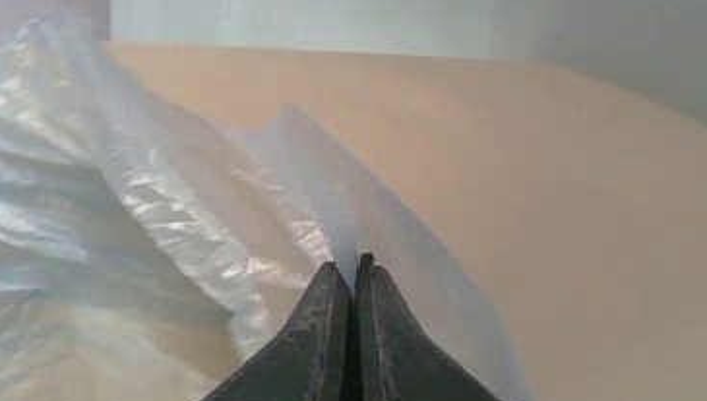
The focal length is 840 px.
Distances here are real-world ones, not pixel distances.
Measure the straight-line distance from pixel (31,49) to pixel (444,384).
20.1 centimetres
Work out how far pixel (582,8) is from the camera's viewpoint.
41.1 centimetres
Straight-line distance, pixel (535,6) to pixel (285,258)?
29.9 centimetres
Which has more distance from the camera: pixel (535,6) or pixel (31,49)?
pixel (535,6)
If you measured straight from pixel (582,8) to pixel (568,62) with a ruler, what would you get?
2.8 centimetres
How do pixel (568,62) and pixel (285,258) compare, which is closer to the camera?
pixel (285,258)
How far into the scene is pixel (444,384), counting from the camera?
9.0 centimetres
